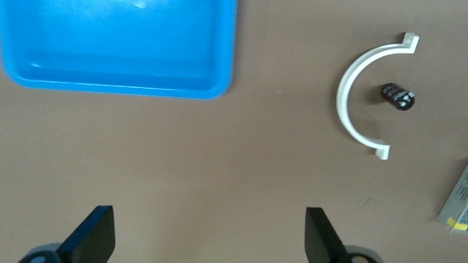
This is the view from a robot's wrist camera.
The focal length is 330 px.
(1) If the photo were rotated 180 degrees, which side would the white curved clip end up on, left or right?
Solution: left
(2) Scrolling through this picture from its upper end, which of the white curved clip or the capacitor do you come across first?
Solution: the white curved clip
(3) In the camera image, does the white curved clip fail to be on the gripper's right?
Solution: no
